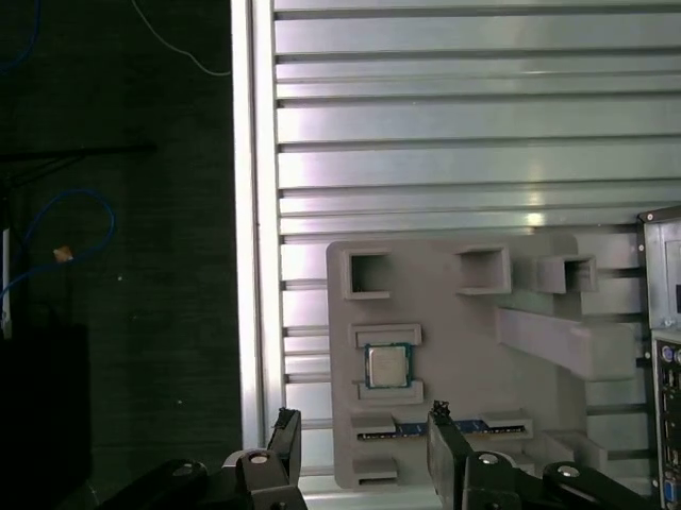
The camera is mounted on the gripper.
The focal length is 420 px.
Of the surface at (301,480) and the surface at (449,447), the camera is farther from the surface at (301,480).
Looking through the camera, the cpu at pixel (388,367) is about 34.3 centimetres away.
The surface at (314,78) is at a depth of 37.1 centimetres.
The camera sees the surface at (480,493) at a depth of 9.2 centimetres.
Looking at the surface at (214,425) and the surface at (351,71), the camera sits closer to the surface at (351,71).
In camera coordinates, the surface at (26,91) has a depth of 121.6 centimetres.
